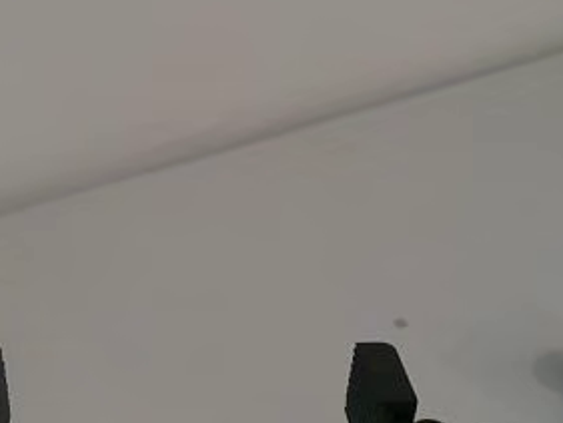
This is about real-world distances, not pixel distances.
**Based on this photo, what's the distance between the spot at (23, 225) and the spot at (455, 191)?**
24.8 cm

**Find the distance between the spot at (103, 189) and the camera.**
45.3 cm

**Is the spot at (23, 225) more than 80 cm from where the picture was taken? Reply YES or NO.**
NO

**Give an estimate of the distance between the spot at (103, 189) and the spot at (373, 261).**
15.8 cm

**What is the distance between the spot at (535, 251) and the spot at (51, 331), measured point to point?**
25.6 cm

